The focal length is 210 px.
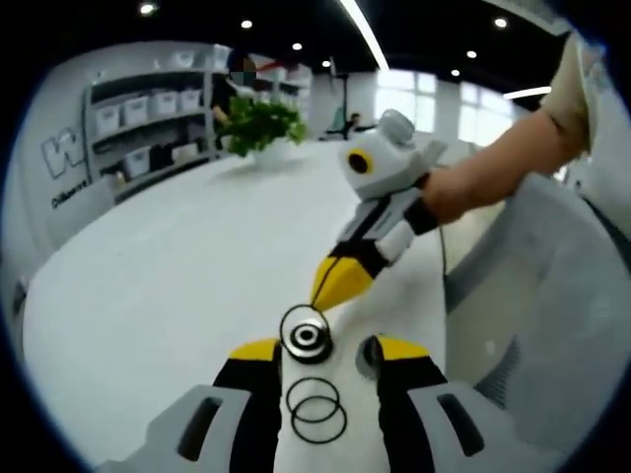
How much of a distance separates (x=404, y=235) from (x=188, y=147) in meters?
2.598

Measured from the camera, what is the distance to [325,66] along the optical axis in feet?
11.456

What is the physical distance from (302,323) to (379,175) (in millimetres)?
157

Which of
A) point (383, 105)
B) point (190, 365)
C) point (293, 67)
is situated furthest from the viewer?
point (383, 105)

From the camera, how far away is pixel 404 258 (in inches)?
11.87

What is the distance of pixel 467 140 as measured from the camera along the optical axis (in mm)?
3352

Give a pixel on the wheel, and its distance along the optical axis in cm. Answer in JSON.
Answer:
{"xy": [307, 338], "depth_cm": 17.3}

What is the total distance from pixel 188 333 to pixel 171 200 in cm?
56.5

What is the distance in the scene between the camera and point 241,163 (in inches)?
37.97

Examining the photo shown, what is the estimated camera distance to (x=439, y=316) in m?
0.206

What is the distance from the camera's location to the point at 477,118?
3010mm

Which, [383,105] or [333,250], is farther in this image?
[383,105]

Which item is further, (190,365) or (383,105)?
(383,105)

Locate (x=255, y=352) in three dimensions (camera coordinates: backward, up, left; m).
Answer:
(-0.087, -0.053, 0.032)

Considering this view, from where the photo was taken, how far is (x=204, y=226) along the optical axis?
0.396m

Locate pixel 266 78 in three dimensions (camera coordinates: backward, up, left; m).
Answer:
(-2.415, 2.513, 0.860)

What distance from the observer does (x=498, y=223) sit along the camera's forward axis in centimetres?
19.3

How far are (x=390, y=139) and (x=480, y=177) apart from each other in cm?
11.3
